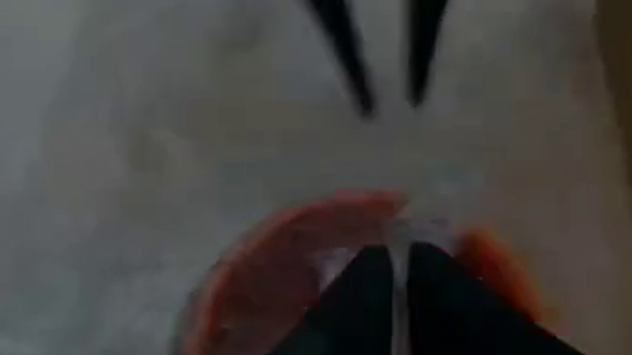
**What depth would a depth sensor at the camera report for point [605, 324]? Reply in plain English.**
From the viewpoint of this photo, point [605, 324] is 26.3 centimetres away.

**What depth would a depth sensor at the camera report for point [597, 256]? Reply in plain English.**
From the viewpoint of this photo, point [597, 256] is 27.6 centimetres away.

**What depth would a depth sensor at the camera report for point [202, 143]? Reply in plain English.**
From the viewpoint of this photo, point [202, 143] is 27.1 centimetres away.

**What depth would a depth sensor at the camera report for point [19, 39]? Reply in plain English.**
From the viewpoint of this photo, point [19, 39] is 27.8 centimetres away.

